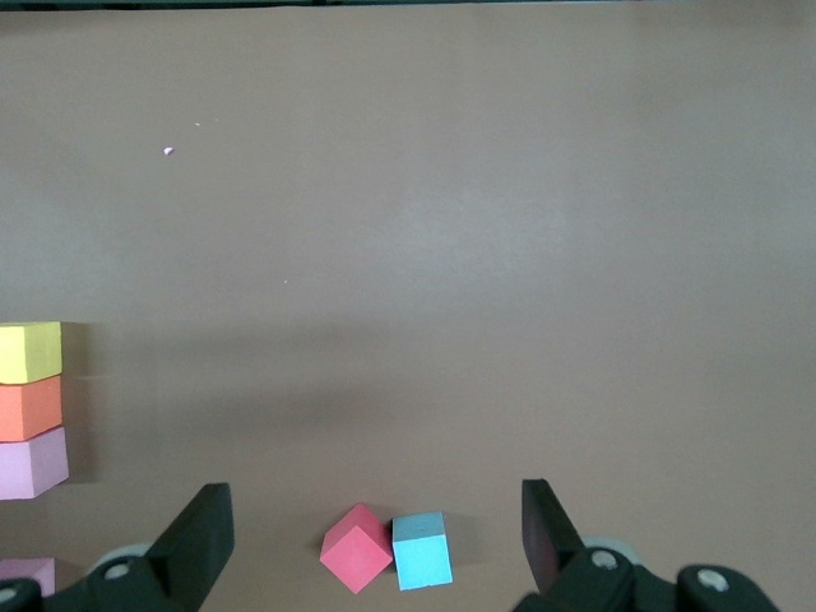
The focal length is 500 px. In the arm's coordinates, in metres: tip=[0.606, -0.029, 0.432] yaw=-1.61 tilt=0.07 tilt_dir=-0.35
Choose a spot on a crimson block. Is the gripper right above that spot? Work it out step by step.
Crimson block: at (356, 548)
Where the gripper would land: (391, 338)
Gap right in the picture ~ -0.042 m
Gap up in the picture ~ -0.232 m
Picture right, in the arm's axes = (cos(yaw), sin(yaw)) = (cos(-1.61), sin(-1.61)) = (-0.039, -0.999)
Picture up, in the arm's axes = (-sin(yaw), cos(yaw)) = (0.999, -0.039)
Move = gap right * picture right + gap up * picture up = -0.042 * (-0.039, -0.999) + (-0.232) * (0.999, -0.039) = (-0.230, 0.051) m
Goal = tip + move = (0.606, -0.029) + (-0.230, 0.051) = (0.376, 0.022) m
Length of the move = sqrt((-0.230)**2 + 0.051**2) = 0.236 m
Lined up (within 0.02 m)? 0.236 >= 0.02, so no
